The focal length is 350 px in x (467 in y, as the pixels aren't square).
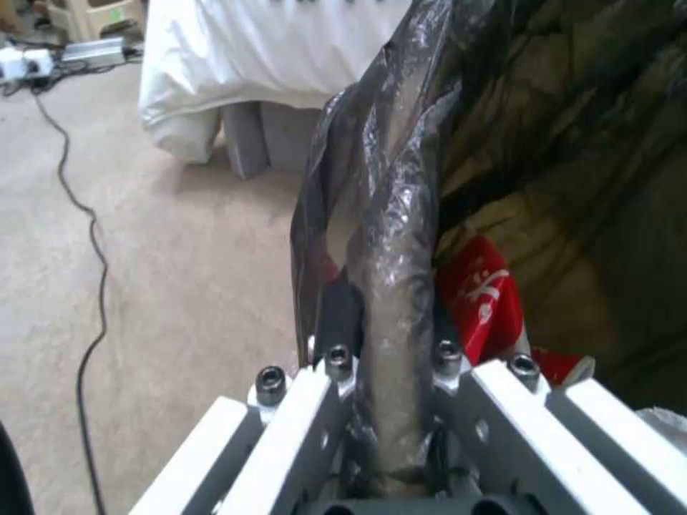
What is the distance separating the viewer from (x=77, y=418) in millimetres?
571

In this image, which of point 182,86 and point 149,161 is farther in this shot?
point 149,161

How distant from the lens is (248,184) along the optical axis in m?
0.996

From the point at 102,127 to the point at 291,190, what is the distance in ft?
2.559

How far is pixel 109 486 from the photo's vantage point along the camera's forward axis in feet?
1.664

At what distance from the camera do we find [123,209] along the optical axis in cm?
92.7

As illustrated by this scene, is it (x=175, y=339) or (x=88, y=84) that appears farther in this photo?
(x=88, y=84)

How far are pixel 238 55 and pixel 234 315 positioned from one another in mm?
427

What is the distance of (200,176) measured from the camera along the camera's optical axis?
102.5cm

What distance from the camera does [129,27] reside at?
5.663 feet

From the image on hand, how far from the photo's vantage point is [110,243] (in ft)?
2.767

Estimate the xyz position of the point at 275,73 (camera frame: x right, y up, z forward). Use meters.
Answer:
(-0.146, 0.299, 0.746)

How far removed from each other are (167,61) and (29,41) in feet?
5.574

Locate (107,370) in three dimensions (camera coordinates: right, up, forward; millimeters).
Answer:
(-426, -148, 626)

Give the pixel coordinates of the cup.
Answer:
(479, 302)

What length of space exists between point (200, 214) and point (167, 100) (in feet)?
0.718

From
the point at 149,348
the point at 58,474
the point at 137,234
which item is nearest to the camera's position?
the point at 58,474

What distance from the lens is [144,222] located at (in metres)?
0.895
